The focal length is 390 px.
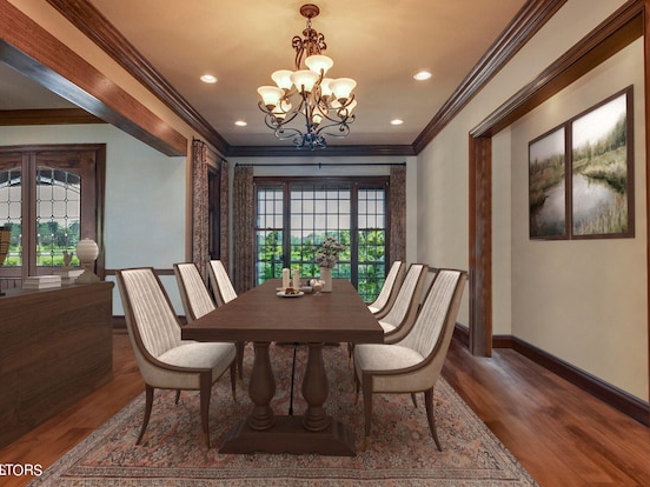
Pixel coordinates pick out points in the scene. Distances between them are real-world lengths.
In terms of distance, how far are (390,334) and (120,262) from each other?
377 cm

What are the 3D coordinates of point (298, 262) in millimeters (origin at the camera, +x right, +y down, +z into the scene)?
(-461, 333, 6619)

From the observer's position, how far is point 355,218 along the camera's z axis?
669 cm

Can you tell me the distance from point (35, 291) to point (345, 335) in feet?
6.97

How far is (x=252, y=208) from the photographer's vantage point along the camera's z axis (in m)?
6.50

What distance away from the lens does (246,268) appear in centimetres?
638

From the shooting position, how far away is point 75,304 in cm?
275

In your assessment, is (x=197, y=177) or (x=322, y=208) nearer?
(x=197, y=177)

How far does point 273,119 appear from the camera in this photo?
3146 mm

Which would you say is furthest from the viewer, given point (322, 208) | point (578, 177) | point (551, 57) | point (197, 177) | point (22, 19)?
point (322, 208)

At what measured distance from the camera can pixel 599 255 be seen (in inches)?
120

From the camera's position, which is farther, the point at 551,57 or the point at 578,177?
the point at 578,177

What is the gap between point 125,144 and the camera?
4896mm

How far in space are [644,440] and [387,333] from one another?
5.07 ft

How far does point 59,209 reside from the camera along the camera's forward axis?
489cm

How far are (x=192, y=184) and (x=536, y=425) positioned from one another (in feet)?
14.4

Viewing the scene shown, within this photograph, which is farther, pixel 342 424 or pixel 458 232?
pixel 458 232

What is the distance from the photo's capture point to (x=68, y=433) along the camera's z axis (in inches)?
89.7

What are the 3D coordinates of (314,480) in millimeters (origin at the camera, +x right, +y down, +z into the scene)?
(-49, 1122, 1834)

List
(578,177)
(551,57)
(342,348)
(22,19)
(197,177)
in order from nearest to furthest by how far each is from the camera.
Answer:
(22,19)
(551,57)
(578,177)
(342,348)
(197,177)

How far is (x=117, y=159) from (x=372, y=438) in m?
4.56

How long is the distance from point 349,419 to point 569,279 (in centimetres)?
229

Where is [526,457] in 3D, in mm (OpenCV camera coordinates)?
(1074, 1140, 2103)
